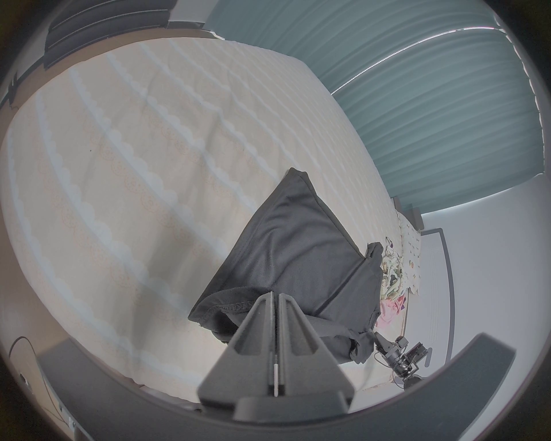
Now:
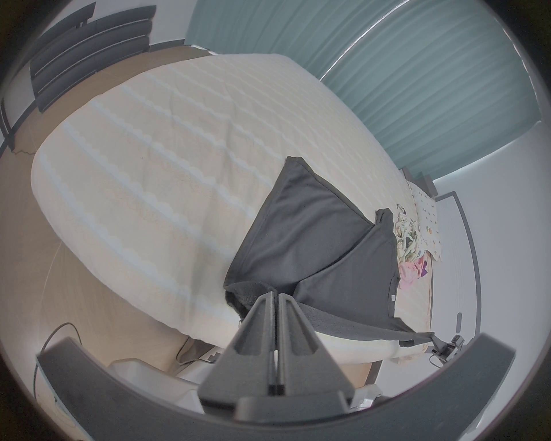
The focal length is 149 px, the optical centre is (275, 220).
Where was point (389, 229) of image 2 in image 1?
[377, 263]
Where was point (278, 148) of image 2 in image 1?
[273, 160]
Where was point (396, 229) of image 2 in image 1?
[383, 264]
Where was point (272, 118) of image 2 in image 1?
[274, 122]
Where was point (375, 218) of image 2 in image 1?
[366, 251]
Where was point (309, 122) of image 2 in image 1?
[315, 136]
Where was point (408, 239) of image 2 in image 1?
[393, 277]
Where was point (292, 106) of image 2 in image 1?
[299, 114]
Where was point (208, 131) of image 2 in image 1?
[187, 124]
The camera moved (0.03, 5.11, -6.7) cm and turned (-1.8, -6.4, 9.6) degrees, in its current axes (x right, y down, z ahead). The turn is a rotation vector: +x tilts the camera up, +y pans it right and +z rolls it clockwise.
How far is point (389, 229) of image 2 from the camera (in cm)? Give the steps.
Match in image 1: (377, 263)
Lens distortion: too large to triangulate
Depth by eye ≈ 51.3 cm
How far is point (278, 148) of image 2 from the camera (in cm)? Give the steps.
Match in image 1: (273, 160)
Lens distortion: too large to triangulate
Depth by eye ≈ 33.5 cm
